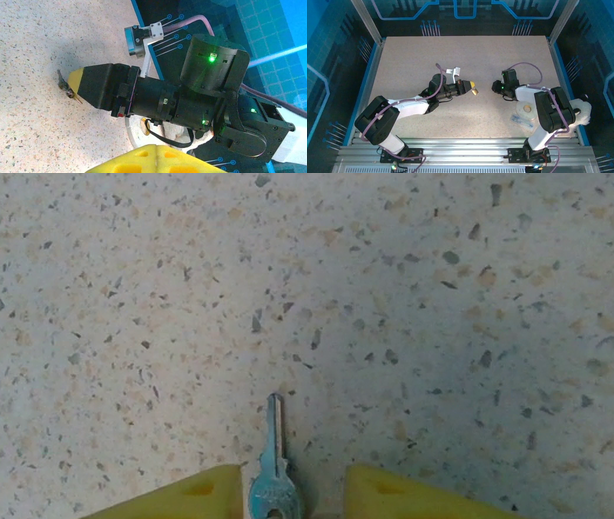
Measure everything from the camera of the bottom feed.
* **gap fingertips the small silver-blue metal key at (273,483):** 0.016 m
